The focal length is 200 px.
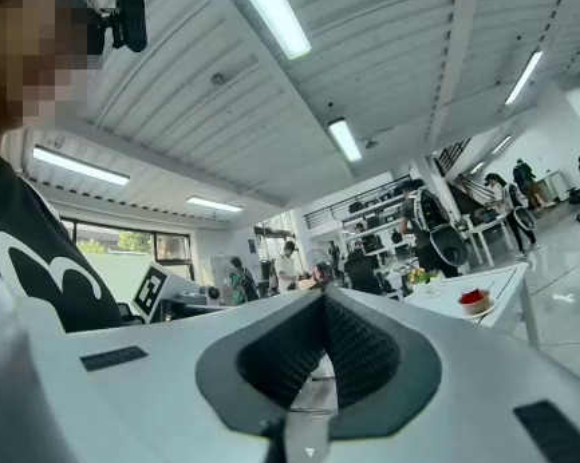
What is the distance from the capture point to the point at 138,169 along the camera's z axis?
254.6 cm

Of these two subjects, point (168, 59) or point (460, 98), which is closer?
point (168, 59)

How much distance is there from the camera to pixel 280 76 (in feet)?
4.985

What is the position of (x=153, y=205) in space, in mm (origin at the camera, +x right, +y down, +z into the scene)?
(-2709, -417, 3718)

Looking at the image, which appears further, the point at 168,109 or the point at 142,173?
the point at 142,173

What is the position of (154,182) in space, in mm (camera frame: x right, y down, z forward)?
(-2196, -695, 2975)

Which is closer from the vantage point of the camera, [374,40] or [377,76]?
[374,40]

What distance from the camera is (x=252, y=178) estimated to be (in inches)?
144.10

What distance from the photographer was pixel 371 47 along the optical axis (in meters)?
1.388

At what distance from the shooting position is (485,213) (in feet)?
8.968

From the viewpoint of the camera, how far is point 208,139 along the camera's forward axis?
238.4cm

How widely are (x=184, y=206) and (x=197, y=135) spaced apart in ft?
7.226

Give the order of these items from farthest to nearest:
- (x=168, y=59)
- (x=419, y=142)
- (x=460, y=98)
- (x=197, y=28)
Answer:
(x=419, y=142) > (x=460, y=98) > (x=168, y=59) > (x=197, y=28)

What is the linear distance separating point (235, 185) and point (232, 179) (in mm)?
166

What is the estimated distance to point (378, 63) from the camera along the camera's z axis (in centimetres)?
159.3

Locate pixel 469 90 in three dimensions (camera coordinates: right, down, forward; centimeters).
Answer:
(286.0, -217.9, 195.8)

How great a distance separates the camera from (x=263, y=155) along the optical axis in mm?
3024

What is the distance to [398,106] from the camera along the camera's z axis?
2331 millimetres

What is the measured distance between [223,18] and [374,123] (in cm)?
253.1

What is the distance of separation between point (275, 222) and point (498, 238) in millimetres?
5063

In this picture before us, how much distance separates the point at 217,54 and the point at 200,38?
20.9 cm

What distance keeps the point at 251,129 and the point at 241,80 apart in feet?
2.464

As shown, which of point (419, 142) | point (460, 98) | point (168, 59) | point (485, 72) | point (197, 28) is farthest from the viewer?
point (419, 142)
